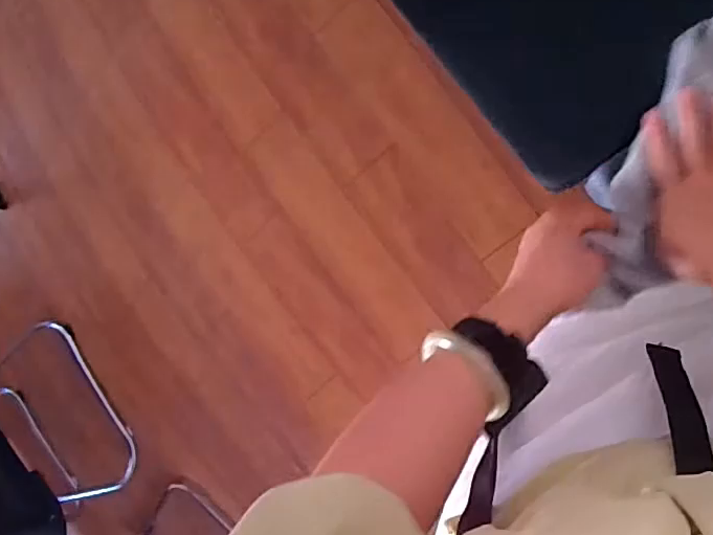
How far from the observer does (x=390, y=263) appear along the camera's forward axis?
1.311m

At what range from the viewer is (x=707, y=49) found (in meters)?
0.469

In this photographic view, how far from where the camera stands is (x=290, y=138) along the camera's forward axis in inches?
54.60

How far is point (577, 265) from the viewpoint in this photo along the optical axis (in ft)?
1.526

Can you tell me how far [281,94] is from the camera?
138.5 cm

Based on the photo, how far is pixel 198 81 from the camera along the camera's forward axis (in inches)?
58.77

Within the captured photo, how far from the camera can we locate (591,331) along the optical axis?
0.662 meters

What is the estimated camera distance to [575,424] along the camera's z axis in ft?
1.706

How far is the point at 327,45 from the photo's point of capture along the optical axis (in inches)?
52.07
